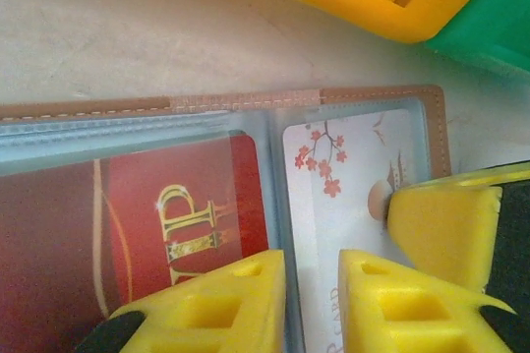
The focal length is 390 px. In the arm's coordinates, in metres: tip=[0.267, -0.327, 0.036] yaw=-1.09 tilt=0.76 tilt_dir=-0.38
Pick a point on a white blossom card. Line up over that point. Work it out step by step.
White blossom card: at (334, 186)
Where the gripper would land: (291, 259)
Error right in the picture ≈ 0.015 m
Error up in the picture ≈ 0.017 m
Picture right, in the arm's axes = (cos(yaw), sin(yaw)) = (cos(-1.09), sin(-1.09)) = (0.462, -0.887)
Picture up, in the arm's axes = (-sin(yaw), cos(yaw)) = (0.887, 0.462)
Move = error right × picture right + error up × picture up = 0.015 × (0.462, -0.887) + 0.017 × (0.887, 0.462) = (0.022, -0.005) m
Goal = tip + move = (0.267, -0.327) + (0.022, -0.005) = (0.289, -0.332) m
Length of the move = √(0.022² + (-0.005)²) = 0.023 m
Lined up already (within 0.02 m)? 0.023 ≥ 0.02, so no
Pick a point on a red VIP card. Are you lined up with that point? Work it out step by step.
Red VIP card: at (178, 225)
Where the gripper would land: (291, 259)
Error right in the picture ≈ -0.029 m
Error up in the picture ≈ 0.013 m
Picture right, in the arm's axes = (cos(yaw), sin(yaw)) = (cos(-1.09), sin(-1.09)) = (0.462, -0.887)
Picture up, in the arm's axes = (-sin(yaw), cos(yaw)) = (0.887, 0.462)
Move = error right × picture right + error up × picture up = -0.029 × (0.462, -0.887) + 0.013 × (0.887, 0.462) = (-0.002, 0.032) m
Goal = tip + move = (0.267, -0.327) + (-0.002, 0.032) = (0.265, -0.295) m
Length of the move = √((-0.002)² + 0.032²) = 0.032 m
Lined up (within 0.02 m)? 0.032 ≥ 0.02, so no
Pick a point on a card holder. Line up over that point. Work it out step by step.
Card holder: at (109, 107)
Where the gripper would land: (291, 259)
Error right in the picture ≈ -0.041 m
Error up in the picture ≈ 0.040 m
Picture right, in the arm's axes = (cos(yaw), sin(yaw)) = (cos(-1.09), sin(-1.09)) = (0.462, -0.887)
Picture up, in the arm's axes = (-sin(yaw), cos(yaw)) = (0.887, 0.462)
Move = error right × picture right + error up × picture up = -0.041 × (0.462, -0.887) + 0.040 × (0.887, 0.462) = (0.017, 0.055) m
Goal = tip + move = (0.267, -0.327) + (0.017, 0.055) = (0.284, -0.272) m
Length of the move = √(0.017² + 0.055²) = 0.058 m
Lined up already (within 0.02 m)? 0.058 ≥ 0.02, so no
